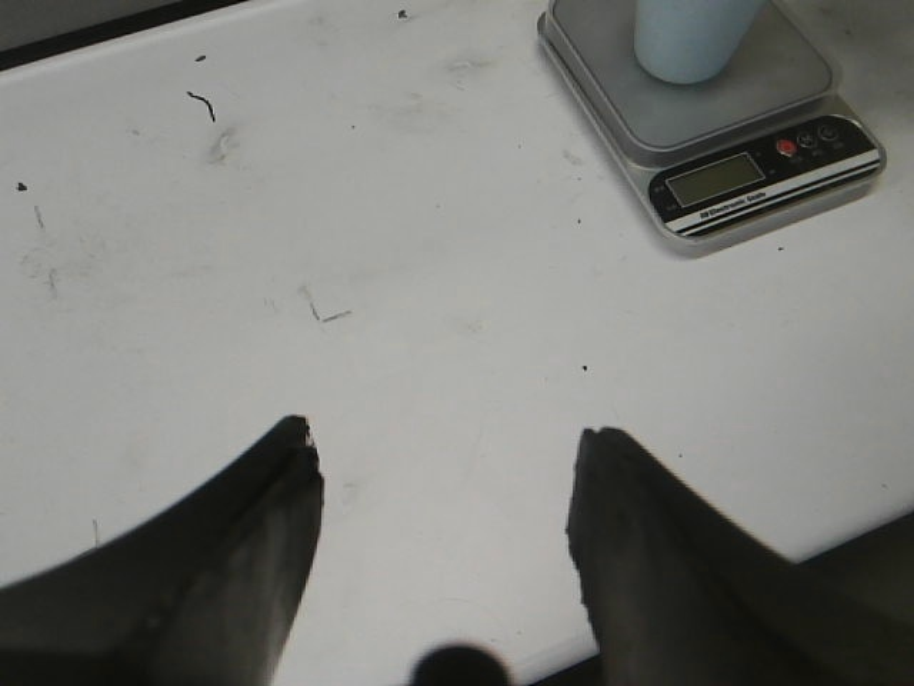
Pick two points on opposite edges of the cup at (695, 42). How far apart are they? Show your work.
Real span ≈ 5.8 cm
Opposite edges: (634, 42), (740, 42)
Span in the image = 740 - 634 = 106 px
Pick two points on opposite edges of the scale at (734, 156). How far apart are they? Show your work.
Real span ≈ 14.2 cm
Opposite edges: (614, 156), (804, 36)
Span in the image = √((804 - 614)² + (156 - 36)²) = 225 px
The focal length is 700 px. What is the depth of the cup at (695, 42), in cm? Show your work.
Depth = focal length · real span / span in the image = 700 · 5.8 / 106 = 38.3 cm
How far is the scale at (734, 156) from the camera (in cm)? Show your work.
Depth = focal length · real span / span in the image = 700 · 14.2 / 225 = 44.2 cm
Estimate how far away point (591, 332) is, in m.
0.389
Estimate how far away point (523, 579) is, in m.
0.331
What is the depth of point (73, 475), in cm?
36.2
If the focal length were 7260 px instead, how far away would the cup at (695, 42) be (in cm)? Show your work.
Depth = focal length · real span / span in the image = 7260 · 5.8 / 106 = 397.2 cm
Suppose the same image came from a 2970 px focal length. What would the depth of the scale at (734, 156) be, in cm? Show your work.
Depth = focal length · real span / span in the image = 2970 · 14.2 / 225 = 187.4 cm
